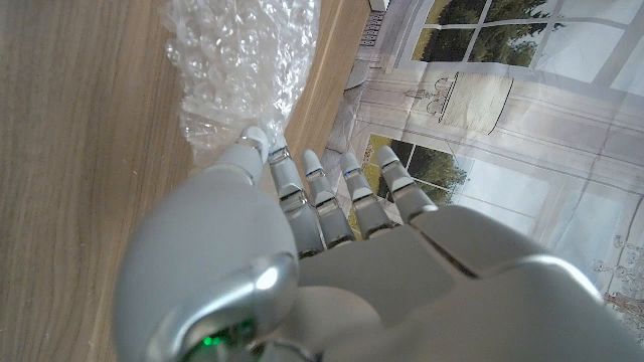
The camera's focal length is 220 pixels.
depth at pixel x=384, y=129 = 0.605 m
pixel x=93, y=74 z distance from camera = 0.219 m
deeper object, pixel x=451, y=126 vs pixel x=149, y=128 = pixel x=451, y=126
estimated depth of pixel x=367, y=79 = 0.649 m
